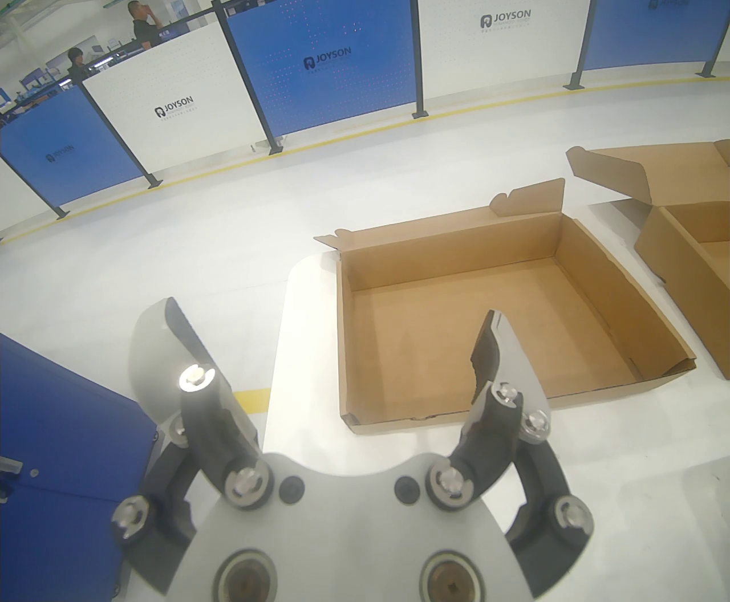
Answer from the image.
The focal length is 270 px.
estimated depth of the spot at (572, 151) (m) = 0.5
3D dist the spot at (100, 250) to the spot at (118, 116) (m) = 1.3
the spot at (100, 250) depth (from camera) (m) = 2.4
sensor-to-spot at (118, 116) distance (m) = 2.4
